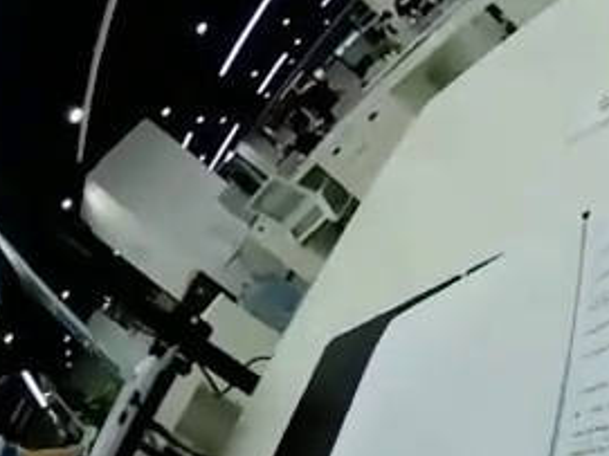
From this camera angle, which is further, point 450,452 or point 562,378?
point 450,452

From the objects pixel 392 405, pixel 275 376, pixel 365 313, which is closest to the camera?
pixel 392 405

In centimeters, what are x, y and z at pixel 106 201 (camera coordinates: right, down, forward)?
(-201.3, -33.5, 454.5)

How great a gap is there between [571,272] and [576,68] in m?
0.32

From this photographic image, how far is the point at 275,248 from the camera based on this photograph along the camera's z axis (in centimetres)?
367.5

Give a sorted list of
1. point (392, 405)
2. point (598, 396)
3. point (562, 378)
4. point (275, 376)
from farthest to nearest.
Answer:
point (275, 376)
point (392, 405)
point (562, 378)
point (598, 396)

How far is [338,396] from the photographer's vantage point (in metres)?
0.35

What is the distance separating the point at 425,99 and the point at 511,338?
2.66 m

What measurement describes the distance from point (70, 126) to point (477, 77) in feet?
13.75

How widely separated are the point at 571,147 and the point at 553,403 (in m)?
0.22

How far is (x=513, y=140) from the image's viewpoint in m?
0.41

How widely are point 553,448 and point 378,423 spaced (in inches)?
5.52

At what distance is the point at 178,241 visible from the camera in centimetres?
443.4

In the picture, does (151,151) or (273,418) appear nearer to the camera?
(273,418)

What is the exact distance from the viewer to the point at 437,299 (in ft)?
1.03

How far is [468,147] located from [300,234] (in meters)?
2.98

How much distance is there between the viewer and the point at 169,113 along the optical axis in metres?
5.53

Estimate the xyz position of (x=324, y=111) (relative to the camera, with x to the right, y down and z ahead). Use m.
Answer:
(0.189, -1.293, 5.151)

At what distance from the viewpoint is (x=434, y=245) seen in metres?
0.40

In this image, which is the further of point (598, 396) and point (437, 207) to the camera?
point (437, 207)

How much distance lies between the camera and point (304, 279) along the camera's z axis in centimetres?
402.3

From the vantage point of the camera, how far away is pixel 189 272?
14.896ft

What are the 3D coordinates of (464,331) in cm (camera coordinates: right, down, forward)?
(8.9, 5.7, 25.1)
